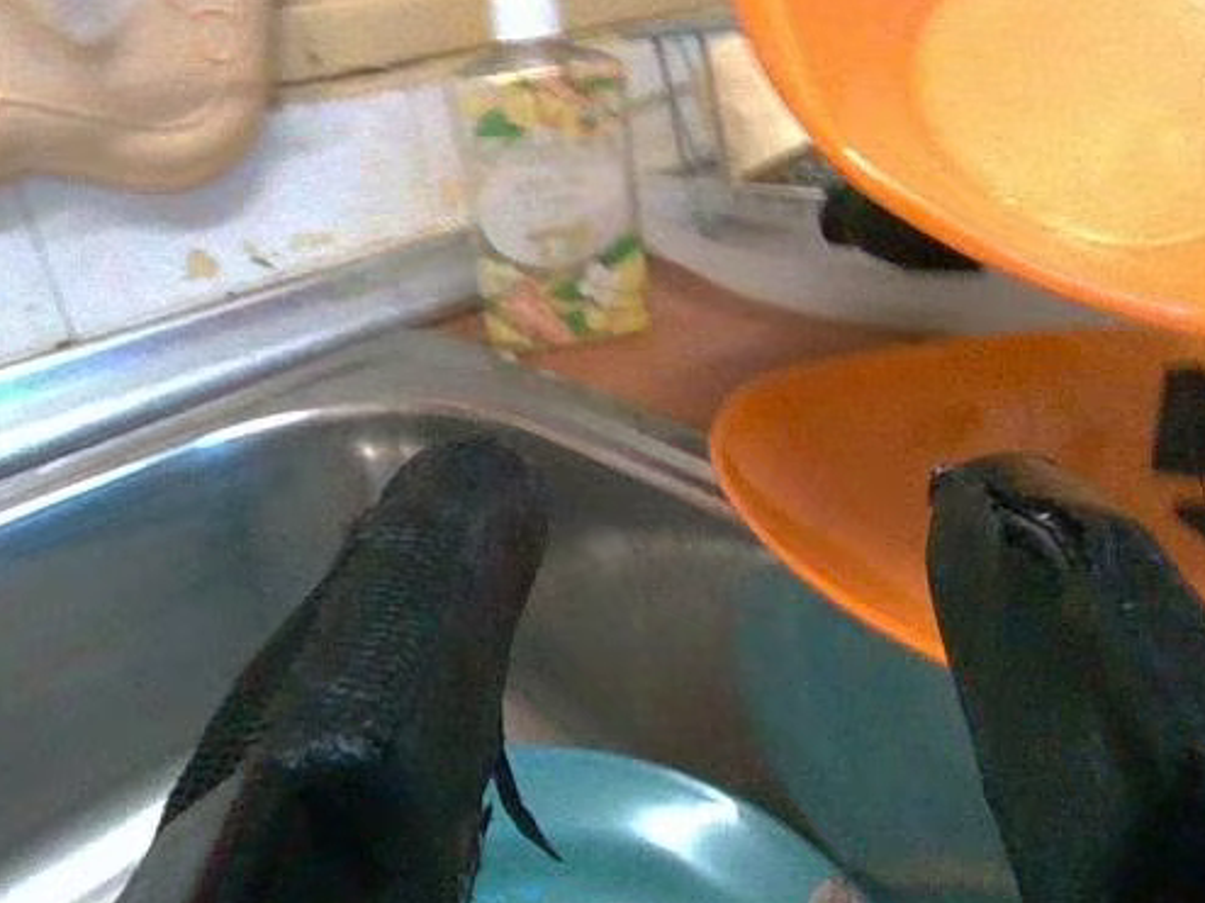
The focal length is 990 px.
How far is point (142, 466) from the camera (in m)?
0.367
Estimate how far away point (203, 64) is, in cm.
41.1
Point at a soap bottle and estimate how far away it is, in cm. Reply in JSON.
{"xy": [544, 103], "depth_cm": 40.0}
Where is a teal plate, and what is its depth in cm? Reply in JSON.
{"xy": [677, 889], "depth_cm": 30.9}
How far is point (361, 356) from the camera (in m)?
0.437
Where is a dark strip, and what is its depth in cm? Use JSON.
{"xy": [1194, 390], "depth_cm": 31.6}
